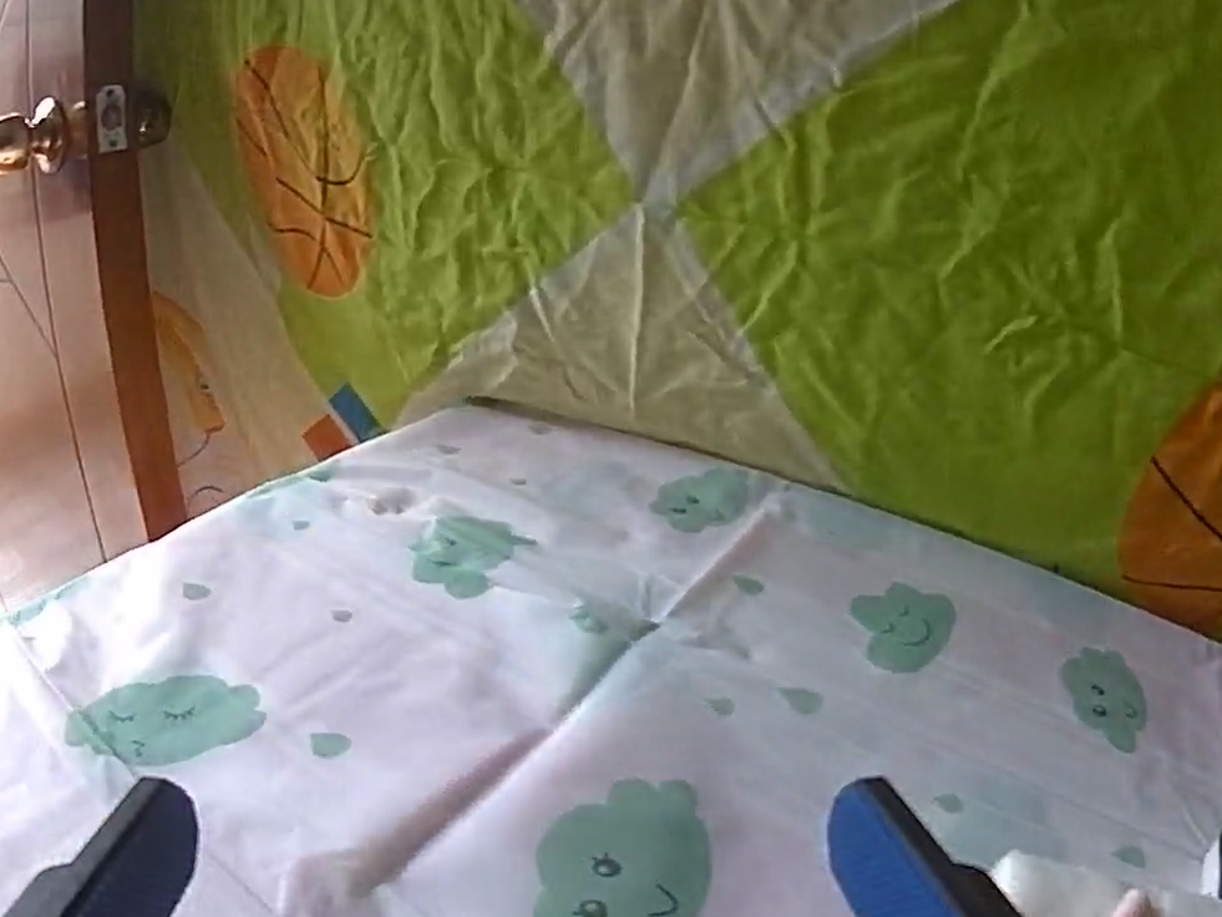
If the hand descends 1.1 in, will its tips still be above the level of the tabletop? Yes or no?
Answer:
Yes
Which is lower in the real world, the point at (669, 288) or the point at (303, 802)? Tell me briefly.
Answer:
Of the point at (669, 288) and the point at (303, 802), the point at (303, 802) is lower.
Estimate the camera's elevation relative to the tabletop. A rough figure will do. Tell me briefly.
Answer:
The camera is 6 in above the tabletop.
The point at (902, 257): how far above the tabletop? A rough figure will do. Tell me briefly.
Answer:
Relative to the tabletop, the height of the point at (902, 257) is 5 in.
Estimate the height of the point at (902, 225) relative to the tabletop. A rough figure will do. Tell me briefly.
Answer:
Relative to the tabletop, the height of the point at (902, 225) is 6 in.
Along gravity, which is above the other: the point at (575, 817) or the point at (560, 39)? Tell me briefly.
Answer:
Of the point at (575, 817) and the point at (560, 39), the point at (560, 39) is higher.
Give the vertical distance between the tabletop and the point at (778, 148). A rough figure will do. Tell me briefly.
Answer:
The point at (778, 148) is 7 in above the tabletop.
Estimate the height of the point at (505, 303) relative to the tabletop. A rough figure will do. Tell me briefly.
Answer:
Measured up from the tabletop, the point at (505, 303) is at 3 in.
